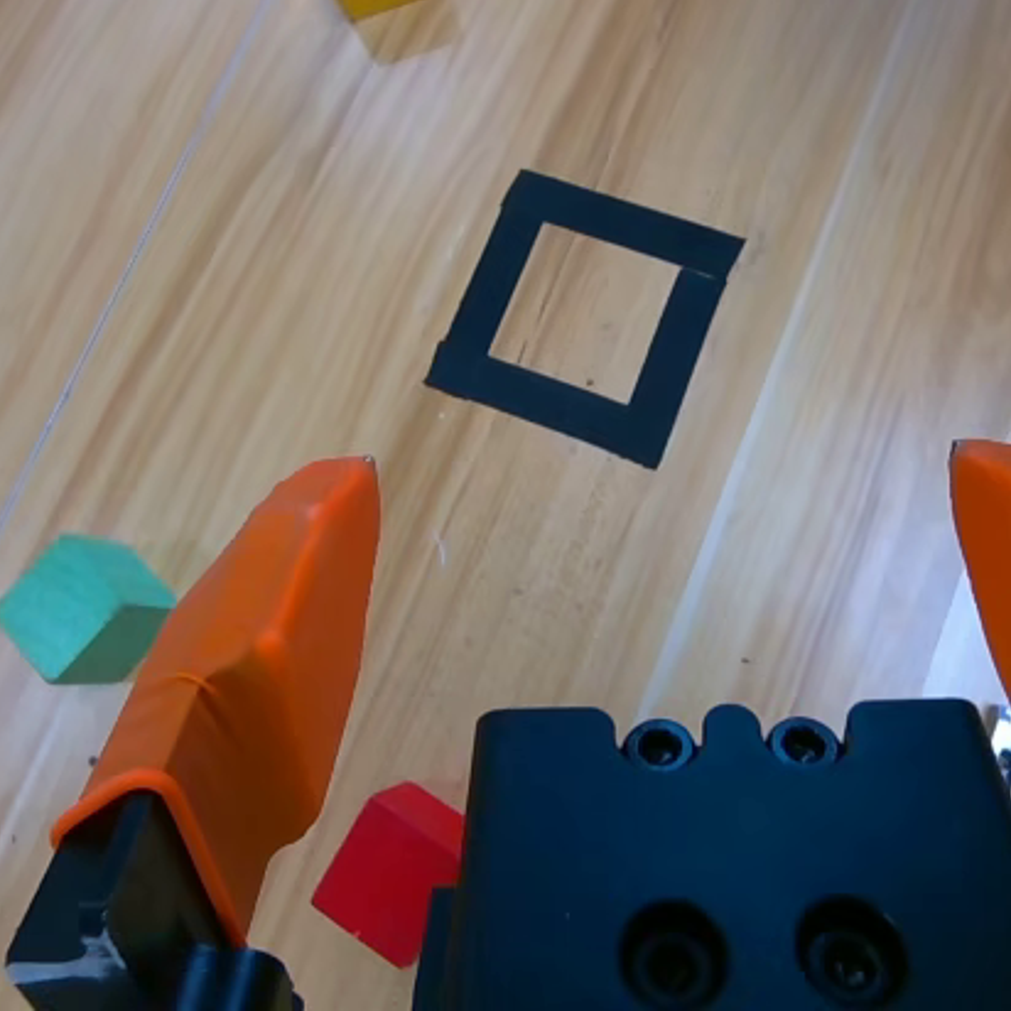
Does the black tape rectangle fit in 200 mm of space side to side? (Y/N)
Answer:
Y
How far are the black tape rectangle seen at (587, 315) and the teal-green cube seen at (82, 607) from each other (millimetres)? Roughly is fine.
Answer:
Around 221 mm
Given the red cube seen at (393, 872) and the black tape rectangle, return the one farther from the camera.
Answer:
The black tape rectangle
